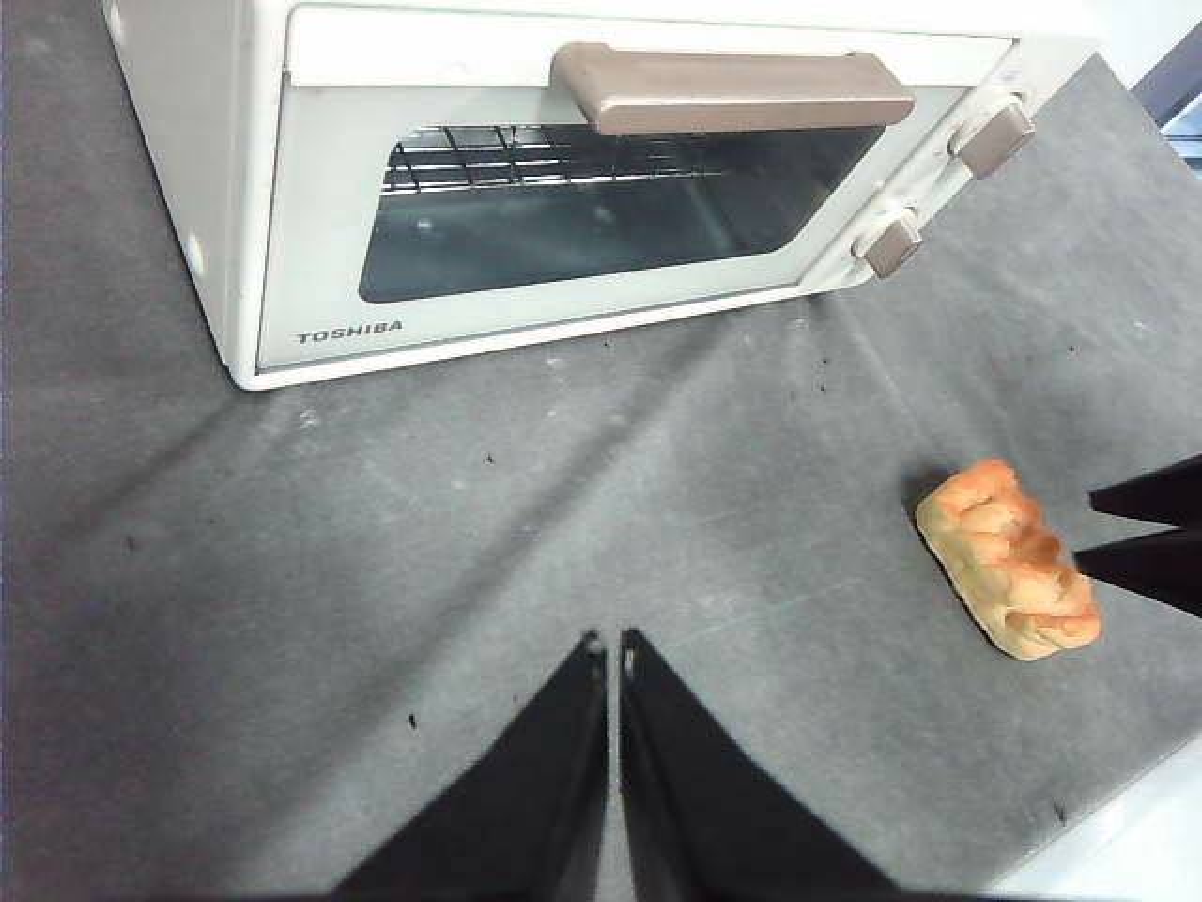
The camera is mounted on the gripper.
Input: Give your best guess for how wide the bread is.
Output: 56 millimetres.
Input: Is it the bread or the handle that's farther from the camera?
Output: The bread.
